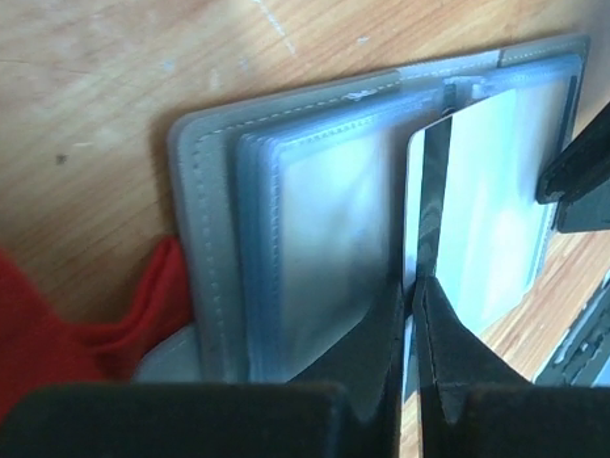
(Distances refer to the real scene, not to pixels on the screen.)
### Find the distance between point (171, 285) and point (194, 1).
Around 0.049 m, point to point.

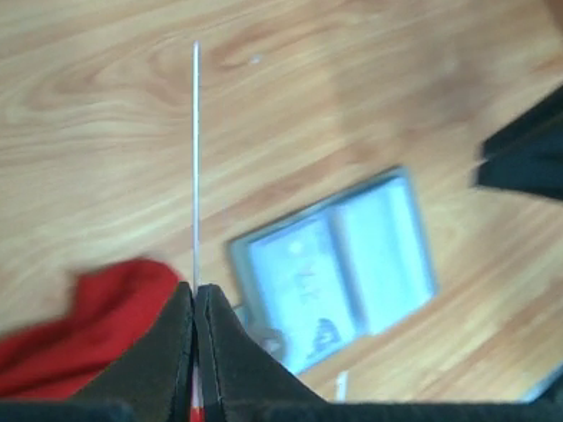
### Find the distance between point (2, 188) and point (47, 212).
Around 0.028 m, point to point.

